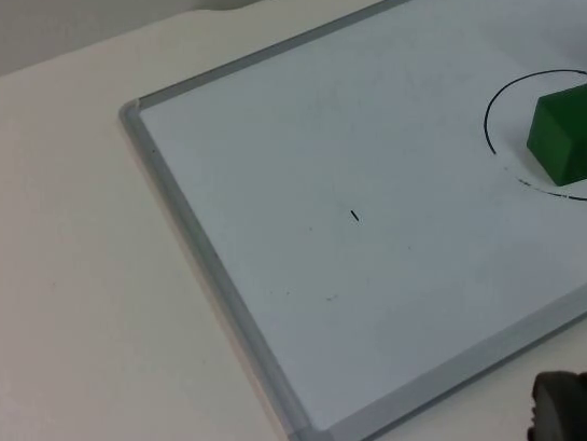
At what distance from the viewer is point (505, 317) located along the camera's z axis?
1.424 ft

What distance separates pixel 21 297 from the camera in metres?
0.504

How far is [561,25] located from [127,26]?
0.449 metres

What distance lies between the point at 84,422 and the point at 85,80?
0.376m

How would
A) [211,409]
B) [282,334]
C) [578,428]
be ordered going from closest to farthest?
1. [578,428]
2. [211,409]
3. [282,334]

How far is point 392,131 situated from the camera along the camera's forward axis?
568mm

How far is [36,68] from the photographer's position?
2.312ft

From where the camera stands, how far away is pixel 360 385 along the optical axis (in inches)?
16.41

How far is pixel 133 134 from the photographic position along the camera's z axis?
2.009 feet

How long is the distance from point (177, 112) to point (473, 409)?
14.97 inches

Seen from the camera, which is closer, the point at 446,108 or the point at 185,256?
the point at 185,256

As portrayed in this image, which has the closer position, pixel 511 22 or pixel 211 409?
pixel 211 409

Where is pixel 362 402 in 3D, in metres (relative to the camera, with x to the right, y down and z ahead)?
(0.043, 0.114, 0.409)

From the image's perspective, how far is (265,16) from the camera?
0.718 meters

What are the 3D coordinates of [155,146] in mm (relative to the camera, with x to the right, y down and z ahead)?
(-123, -66, 597)

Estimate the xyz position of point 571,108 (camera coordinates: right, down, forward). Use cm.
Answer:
(20.3, -8.2, 48.2)

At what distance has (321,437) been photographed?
1.306ft

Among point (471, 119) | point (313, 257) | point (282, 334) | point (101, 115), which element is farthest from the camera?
point (101, 115)

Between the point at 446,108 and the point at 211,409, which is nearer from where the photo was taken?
the point at 211,409

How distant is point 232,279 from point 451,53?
314mm

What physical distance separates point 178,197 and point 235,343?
0.501 feet

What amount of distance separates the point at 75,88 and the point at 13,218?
17.1 cm

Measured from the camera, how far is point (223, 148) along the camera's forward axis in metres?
0.583
